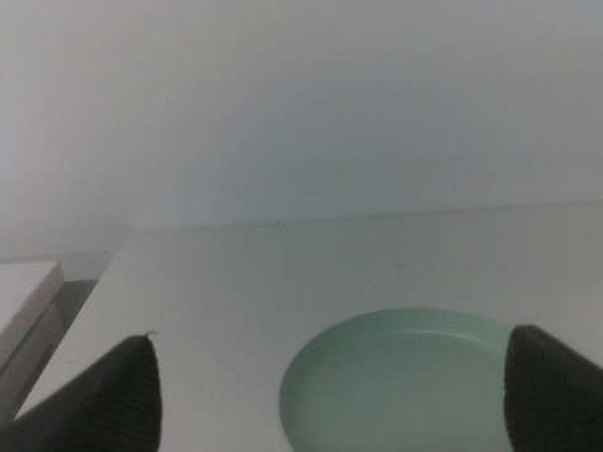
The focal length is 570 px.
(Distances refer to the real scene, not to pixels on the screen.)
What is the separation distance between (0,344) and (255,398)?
242 millimetres

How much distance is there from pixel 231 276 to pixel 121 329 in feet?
0.383

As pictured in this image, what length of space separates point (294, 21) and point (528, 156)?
0.296 meters

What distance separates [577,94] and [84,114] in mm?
520

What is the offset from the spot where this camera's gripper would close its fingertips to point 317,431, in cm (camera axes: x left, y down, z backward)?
(-0.3, 9.8, -24.0)

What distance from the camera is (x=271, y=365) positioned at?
0.425 metres

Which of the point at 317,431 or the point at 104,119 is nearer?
the point at 317,431

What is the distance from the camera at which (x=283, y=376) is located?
1.272 ft

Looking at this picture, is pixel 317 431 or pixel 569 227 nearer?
pixel 317 431

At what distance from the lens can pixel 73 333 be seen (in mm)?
487

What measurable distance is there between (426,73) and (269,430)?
1.296ft

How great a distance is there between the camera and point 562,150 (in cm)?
62.9

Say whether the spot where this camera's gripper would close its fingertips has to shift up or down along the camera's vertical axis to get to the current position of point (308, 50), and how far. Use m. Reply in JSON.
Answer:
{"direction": "up", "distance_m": 0.209}

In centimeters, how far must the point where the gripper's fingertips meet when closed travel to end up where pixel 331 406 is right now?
27.5

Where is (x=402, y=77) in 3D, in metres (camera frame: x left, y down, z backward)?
(-0.105, -0.155, -0.590)

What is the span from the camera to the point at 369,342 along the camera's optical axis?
43.4 centimetres

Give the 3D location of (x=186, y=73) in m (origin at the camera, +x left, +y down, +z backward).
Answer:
(0.117, -0.156, -0.585)

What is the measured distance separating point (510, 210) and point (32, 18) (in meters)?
0.541

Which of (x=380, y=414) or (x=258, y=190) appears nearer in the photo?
(x=380, y=414)

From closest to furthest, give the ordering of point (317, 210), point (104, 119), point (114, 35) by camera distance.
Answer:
point (114, 35), point (104, 119), point (317, 210)

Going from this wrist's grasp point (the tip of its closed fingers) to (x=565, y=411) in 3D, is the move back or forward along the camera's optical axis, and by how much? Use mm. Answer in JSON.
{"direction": "back", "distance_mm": 26}

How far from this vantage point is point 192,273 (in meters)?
0.572

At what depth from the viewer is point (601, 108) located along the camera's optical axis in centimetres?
61.1

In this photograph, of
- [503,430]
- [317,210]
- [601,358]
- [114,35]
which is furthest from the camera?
[317,210]

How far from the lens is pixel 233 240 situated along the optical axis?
0.636 metres

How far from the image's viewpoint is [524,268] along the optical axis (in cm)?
52.6

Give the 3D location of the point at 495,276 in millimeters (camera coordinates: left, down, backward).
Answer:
(-177, 46, -516)
